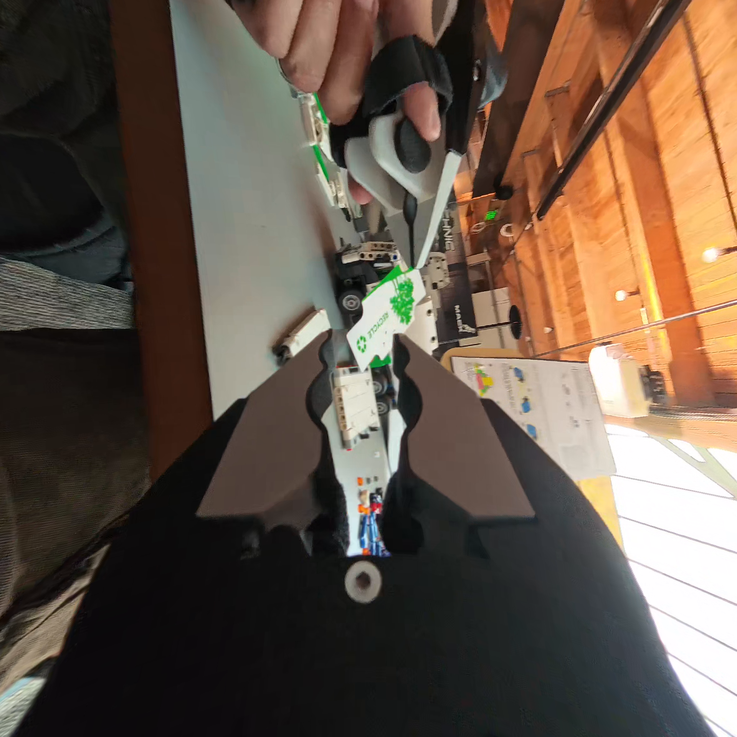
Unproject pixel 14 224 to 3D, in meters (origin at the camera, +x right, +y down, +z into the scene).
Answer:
(-0.633, -0.257, 0.553)

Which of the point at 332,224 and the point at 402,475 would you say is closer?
the point at 402,475

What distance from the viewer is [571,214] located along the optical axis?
178.43 inches

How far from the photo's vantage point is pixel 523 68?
4.23 m

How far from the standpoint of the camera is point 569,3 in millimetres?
3508

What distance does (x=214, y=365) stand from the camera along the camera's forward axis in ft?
0.41

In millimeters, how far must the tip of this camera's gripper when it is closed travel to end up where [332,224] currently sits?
269

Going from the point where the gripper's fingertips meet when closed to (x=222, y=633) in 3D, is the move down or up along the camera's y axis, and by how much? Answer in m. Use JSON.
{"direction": "down", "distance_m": 0.053}

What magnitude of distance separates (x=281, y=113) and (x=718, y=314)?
13.564 feet

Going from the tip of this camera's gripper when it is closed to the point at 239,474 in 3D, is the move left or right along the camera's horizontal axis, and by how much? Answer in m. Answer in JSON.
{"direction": "left", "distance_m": 0.029}

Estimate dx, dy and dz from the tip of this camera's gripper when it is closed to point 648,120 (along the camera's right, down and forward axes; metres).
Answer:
(2.936, -2.586, 3.089)

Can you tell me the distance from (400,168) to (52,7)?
221 mm

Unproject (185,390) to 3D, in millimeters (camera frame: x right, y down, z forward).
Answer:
(-73, 9, 123)

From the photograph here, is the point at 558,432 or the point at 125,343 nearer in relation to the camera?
the point at 125,343

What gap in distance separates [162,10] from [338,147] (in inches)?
3.65

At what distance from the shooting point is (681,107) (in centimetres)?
287.4

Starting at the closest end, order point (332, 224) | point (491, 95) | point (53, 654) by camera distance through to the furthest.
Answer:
1. point (53, 654)
2. point (491, 95)
3. point (332, 224)

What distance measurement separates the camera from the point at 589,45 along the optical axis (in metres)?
3.95

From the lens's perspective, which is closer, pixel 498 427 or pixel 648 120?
pixel 498 427

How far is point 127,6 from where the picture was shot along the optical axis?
0.14m

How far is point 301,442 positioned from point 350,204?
524 mm

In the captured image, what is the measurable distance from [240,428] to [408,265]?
6.13 inches

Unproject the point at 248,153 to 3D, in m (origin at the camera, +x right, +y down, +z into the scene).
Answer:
(-0.072, -0.129, 0.185)

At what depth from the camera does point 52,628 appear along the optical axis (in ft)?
0.54

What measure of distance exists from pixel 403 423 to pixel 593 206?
546.9 cm

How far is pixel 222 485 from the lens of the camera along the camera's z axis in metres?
0.07

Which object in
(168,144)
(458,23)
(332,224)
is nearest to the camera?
(168,144)
